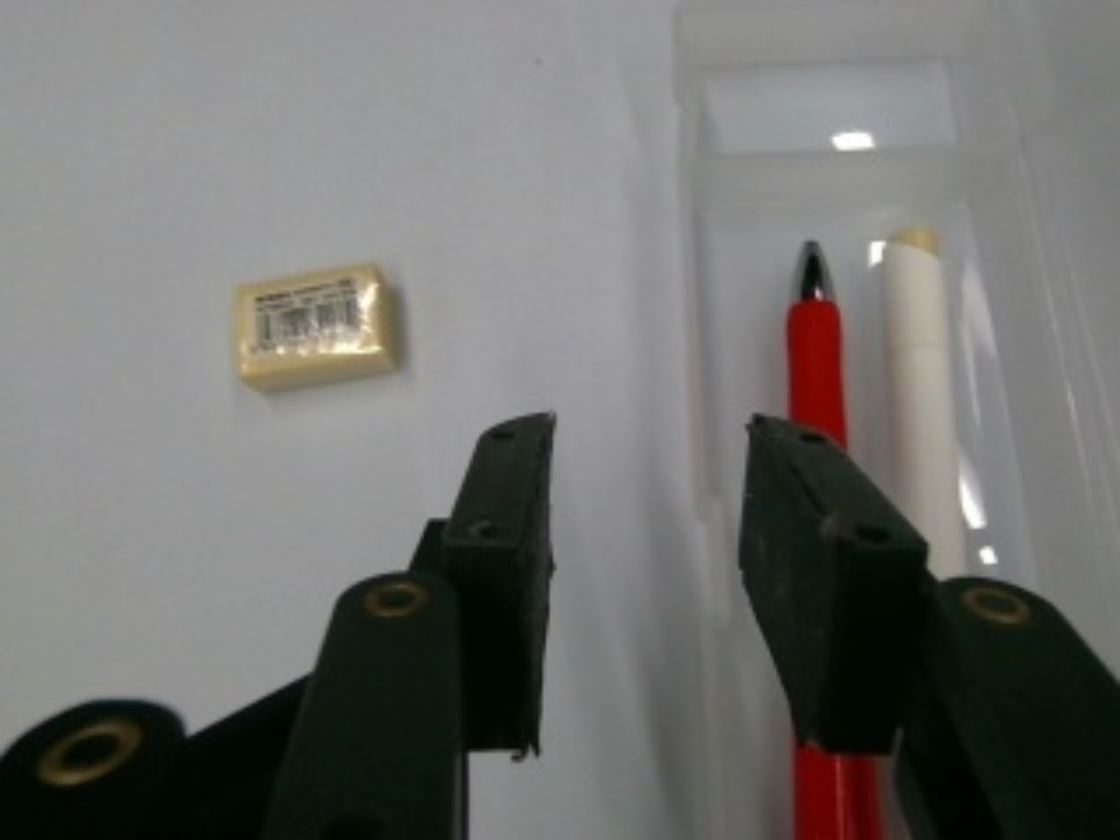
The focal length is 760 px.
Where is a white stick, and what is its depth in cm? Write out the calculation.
Location: (922, 390)
Opposite edges: (894, 405), (953, 400)
Span in the image = sqrt((953 - 894)^2 + (405 - 400)^2) = 59 px
True span ≈ 1.2 cm
Distance = focal length * true span / span in the image = 760 * 1.2 / 59 = 15.5 cm
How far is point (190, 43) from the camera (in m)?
0.21
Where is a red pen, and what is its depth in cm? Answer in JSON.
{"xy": [813, 369], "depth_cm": 15.7}
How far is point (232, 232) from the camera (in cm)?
18.8
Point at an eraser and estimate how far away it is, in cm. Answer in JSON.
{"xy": [320, 323], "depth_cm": 16.5}
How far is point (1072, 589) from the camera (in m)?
0.15
